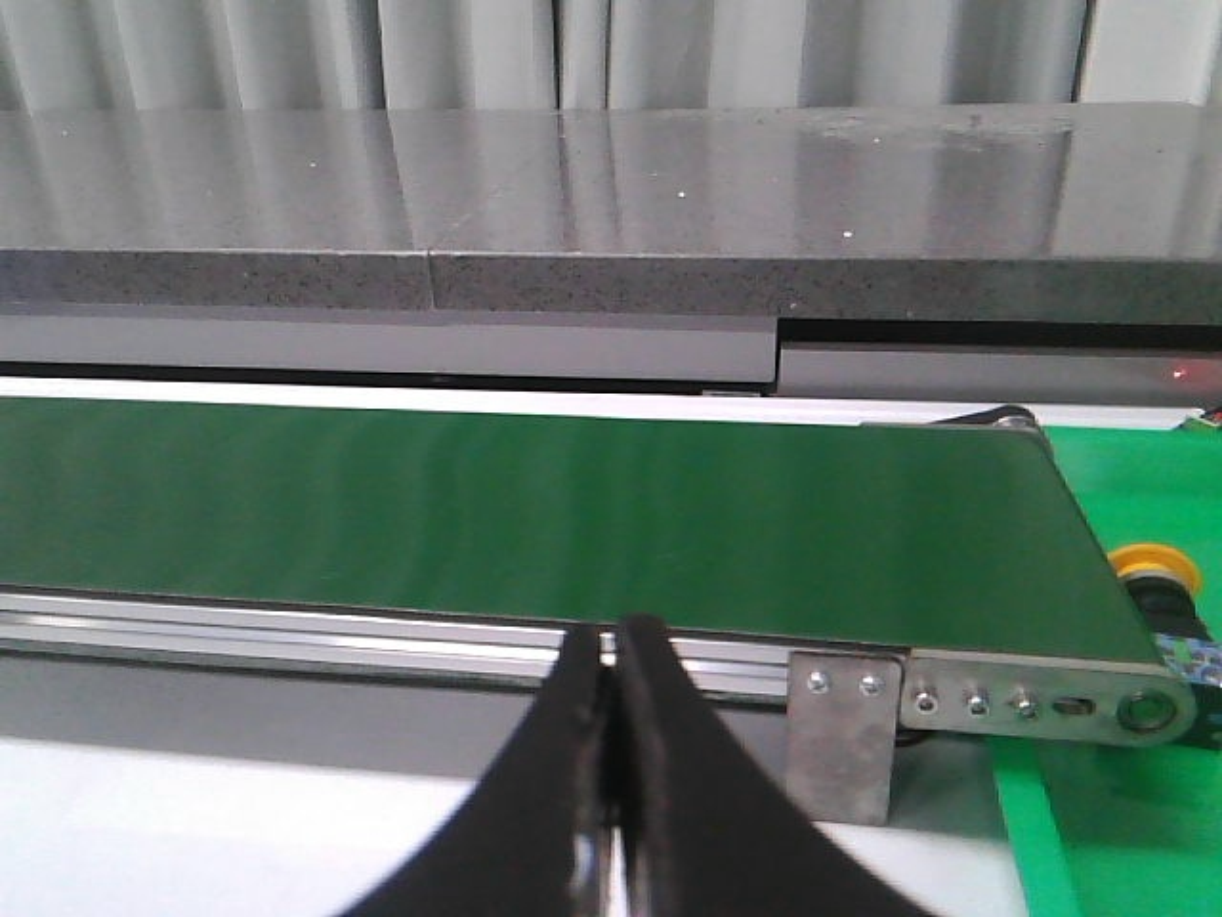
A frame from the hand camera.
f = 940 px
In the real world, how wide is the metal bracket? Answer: Approx. 33 millimetres.
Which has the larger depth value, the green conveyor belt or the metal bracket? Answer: The green conveyor belt.
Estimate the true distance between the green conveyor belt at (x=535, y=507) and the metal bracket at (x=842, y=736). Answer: Approx. 140 millimetres.
